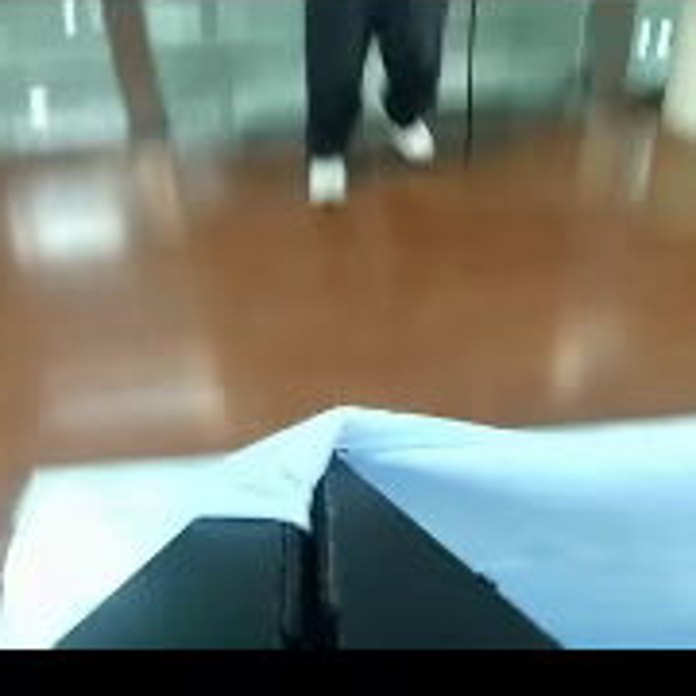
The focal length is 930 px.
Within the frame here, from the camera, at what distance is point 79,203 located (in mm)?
1291

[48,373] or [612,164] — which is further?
[612,164]

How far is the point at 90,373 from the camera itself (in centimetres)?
100.5

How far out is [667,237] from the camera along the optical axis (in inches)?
44.16

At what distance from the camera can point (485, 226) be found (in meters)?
1.168

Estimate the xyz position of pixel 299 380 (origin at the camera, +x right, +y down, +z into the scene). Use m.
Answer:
(-0.051, 0.034, 0.972)

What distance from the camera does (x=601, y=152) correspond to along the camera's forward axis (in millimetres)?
1280

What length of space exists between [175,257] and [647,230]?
0.581 m

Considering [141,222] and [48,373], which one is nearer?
[48,373]

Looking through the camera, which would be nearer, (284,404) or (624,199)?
(284,404)

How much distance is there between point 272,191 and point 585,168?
42.3cm

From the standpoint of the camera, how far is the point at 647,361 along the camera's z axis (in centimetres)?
95.8

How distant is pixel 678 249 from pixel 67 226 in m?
0.783

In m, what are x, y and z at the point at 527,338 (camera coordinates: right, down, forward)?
(0.192, -0.010, 0.998)

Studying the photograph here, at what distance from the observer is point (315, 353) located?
1.004 metres

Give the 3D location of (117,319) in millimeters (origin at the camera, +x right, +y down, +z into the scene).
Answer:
(-269, -34, 1078)

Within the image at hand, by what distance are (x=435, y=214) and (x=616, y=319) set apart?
292mm

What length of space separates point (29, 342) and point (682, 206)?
809 mm

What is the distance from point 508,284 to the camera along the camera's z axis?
1073 millimetres

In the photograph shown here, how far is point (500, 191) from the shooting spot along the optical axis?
48.27 inches

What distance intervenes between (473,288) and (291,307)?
0.689 ft
